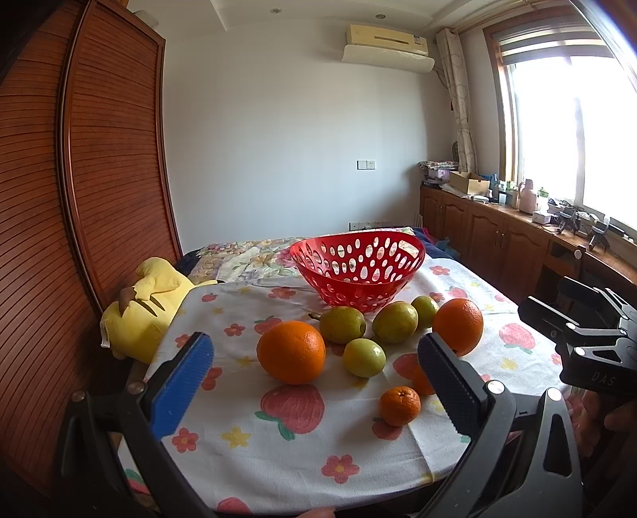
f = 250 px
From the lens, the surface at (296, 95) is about 1.77 metres away.
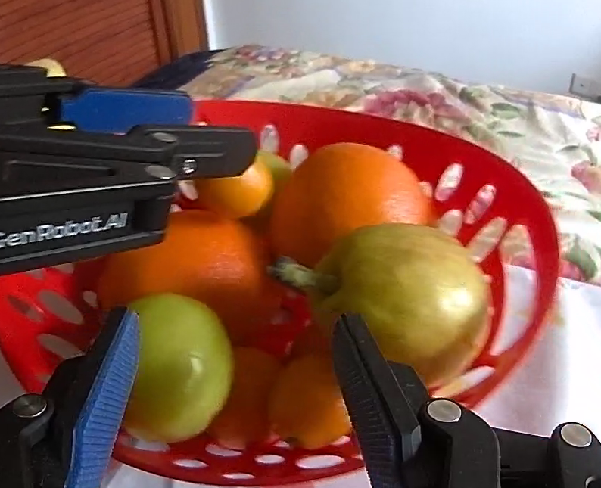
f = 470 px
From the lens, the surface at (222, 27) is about 2.18 metres away.
